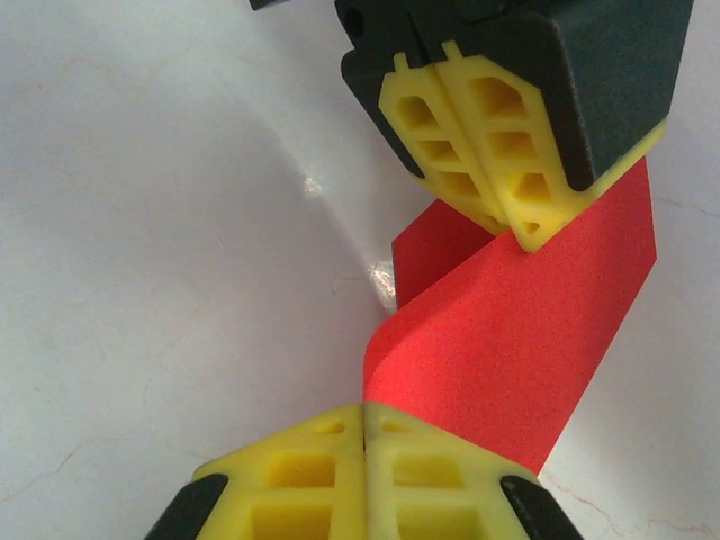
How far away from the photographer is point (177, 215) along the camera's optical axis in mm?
154

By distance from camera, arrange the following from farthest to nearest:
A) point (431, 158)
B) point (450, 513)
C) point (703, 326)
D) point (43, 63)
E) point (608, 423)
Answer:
point (703, 326)
point (608, 423)
point (43, 63)
point (431, 158)
point (450, 513)

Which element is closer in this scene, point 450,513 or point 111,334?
point 450,513

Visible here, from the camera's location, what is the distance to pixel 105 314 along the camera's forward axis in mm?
135

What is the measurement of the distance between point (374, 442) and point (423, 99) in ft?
0.222

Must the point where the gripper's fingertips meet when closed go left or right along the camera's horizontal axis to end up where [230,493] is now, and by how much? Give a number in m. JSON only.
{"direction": "left", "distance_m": 0.019}

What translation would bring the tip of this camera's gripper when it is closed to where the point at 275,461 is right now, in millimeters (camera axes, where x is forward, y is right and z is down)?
(-23, -15, -3)

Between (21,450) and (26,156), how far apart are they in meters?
0.092

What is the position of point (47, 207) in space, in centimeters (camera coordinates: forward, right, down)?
(14.1, -10.0, -2.0)

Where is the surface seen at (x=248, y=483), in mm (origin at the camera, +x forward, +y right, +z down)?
(62, -16, 30)

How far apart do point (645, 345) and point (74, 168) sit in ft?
0.806

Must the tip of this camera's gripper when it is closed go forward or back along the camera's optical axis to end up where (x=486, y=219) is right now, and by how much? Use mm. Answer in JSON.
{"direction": "forward", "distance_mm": 26}

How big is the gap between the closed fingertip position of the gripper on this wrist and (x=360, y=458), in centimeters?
2.5

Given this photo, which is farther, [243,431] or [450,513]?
[243,431]

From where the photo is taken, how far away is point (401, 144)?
0.111 metres

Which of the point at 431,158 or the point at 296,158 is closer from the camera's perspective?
the point at 431,158

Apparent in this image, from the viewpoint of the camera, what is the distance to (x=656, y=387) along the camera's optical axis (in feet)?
0.644

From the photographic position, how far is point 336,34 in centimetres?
21.1

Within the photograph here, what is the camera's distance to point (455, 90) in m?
0.083

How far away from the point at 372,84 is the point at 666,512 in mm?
198

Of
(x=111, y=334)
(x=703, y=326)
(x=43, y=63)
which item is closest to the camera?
(x=111, y=334)

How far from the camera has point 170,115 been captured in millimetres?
167

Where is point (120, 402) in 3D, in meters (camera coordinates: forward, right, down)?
(0.128, -0.069, 0.039)

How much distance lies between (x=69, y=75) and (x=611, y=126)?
0.177 metres

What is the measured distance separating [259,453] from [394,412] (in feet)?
0.091

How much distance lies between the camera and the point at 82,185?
0.483 feet

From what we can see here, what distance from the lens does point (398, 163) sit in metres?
0.194
